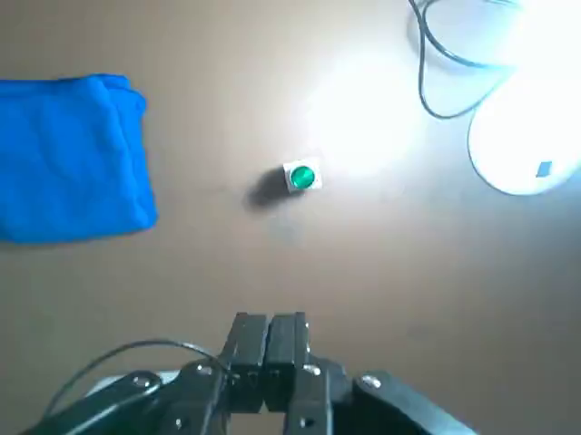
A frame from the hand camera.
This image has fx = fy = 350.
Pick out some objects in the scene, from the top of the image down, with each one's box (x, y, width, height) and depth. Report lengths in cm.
1. white desk lamp: [409, 0, 172, 195]; 40.4 cm
2. blue cloth: [0, 75, 157, 168]; 38.7 cm
3. green push button: [290, 166, 25, 23]; 34.2 cm

